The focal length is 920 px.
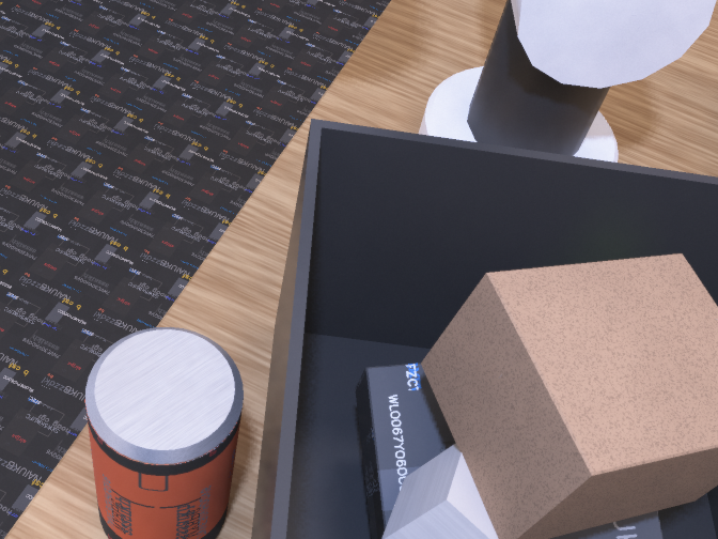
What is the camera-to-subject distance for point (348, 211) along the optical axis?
1.540 feet

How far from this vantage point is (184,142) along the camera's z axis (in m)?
1.90

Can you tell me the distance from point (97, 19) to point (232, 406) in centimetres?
190.2

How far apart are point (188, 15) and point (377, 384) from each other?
6.186ft

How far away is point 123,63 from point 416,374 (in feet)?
5.73

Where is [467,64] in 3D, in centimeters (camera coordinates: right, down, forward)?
(8.6, -16.3, 74.4)

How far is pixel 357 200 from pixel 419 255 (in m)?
0.05

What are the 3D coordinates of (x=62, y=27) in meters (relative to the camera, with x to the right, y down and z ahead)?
(-0.669, -0.547, 2.057)

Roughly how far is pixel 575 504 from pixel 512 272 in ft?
0.29

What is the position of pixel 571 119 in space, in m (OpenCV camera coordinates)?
(0.135, -0.096, 0.597)

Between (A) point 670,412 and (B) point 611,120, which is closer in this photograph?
(A) point 670,412

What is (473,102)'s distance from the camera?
0.64m

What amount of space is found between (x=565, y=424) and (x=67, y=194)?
1.59 meters

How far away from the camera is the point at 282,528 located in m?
0.30

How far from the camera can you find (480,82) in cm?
62.4

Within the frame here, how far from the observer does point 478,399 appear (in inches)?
14.44

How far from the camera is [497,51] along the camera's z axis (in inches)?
23.37

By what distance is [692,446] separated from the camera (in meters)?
0.34

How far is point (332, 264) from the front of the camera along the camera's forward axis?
504 mm
